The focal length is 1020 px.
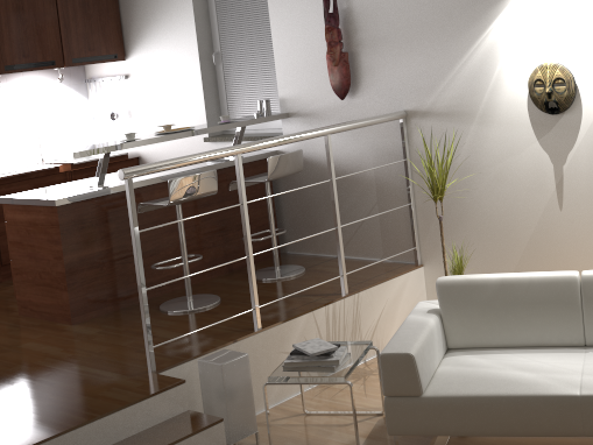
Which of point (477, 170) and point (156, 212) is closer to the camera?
point (477, 170)

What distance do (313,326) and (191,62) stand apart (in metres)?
2.89

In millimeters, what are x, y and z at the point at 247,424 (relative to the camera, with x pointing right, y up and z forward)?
(-246, -1019, 5387)

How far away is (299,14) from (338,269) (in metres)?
1.84

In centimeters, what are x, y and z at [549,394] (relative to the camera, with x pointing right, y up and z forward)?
(111, -75, 457)

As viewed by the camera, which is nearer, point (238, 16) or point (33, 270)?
point (33, 270)

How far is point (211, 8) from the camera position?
317 inches

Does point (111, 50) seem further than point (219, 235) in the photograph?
Yes

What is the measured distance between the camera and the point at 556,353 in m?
5.01

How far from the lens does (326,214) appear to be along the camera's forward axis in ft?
24.5

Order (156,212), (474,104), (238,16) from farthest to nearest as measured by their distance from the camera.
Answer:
(238,16) → (156,212) → (474,104)

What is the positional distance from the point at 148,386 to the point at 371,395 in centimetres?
141

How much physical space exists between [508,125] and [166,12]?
130 inches

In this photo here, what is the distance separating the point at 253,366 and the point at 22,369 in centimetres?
124

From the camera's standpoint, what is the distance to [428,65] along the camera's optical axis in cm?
655

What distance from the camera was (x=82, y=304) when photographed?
21.4 feet

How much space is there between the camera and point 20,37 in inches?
314

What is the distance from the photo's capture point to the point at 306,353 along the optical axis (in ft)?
17.1

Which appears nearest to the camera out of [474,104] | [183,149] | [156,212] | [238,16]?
[474,104]

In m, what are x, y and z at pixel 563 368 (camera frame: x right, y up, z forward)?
(1.23, -0.67, 4.79)

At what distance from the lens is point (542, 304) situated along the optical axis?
513 cm

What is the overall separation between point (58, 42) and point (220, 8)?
1.37 m

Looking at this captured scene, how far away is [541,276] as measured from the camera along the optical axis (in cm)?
516
